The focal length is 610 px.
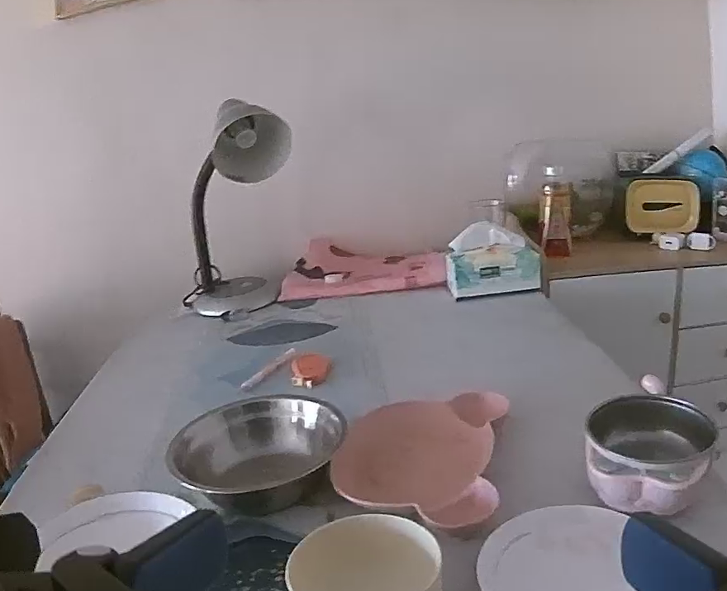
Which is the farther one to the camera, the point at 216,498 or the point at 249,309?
the point at 249,309

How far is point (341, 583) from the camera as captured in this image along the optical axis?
0.434 metres

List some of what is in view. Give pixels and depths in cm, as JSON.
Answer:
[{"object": "white bowl", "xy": [363, 583], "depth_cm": 43.8}]

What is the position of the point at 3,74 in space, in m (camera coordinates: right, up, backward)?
(-0.881, 0.557, -1.247)

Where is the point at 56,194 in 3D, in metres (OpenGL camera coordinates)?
(-0.741, 0.258, -1.344)

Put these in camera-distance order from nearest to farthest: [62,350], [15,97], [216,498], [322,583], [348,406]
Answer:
[322,583]
[216,498]
[348,406]
[15,97]
[62,350]

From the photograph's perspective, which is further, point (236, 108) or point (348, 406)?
point (236, 108)

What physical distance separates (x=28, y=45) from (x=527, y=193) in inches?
48.05

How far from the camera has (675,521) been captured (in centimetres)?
46.3

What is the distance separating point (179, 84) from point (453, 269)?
2.465 feet

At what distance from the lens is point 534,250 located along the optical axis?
1.088 m

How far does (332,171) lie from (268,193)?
0.151 m

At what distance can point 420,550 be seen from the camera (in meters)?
0.427

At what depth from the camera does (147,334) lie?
1.135 meters

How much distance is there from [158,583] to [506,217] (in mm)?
1193

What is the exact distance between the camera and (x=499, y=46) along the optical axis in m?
1.310

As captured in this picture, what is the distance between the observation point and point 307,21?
4.180 feet

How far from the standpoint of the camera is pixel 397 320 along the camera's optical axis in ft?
3.413
